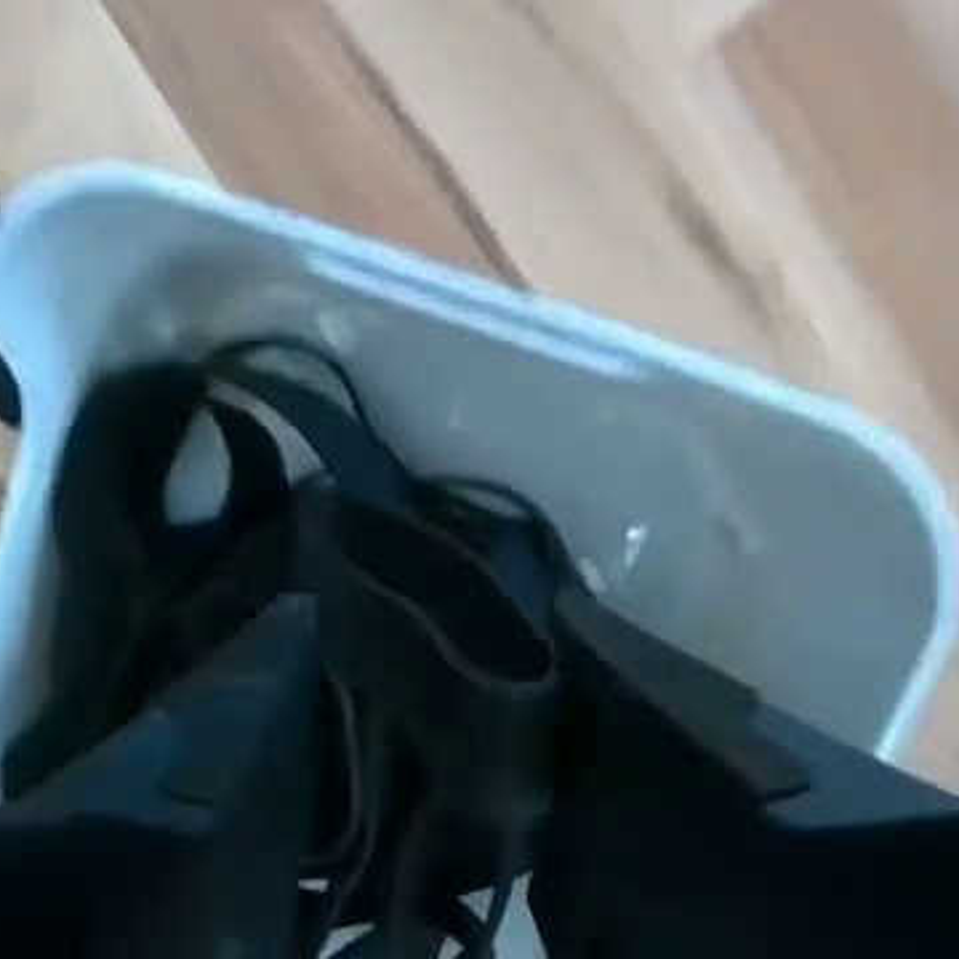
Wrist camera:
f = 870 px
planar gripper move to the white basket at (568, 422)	right by 34 mm; up by 4 mm
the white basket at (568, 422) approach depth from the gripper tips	77 mm
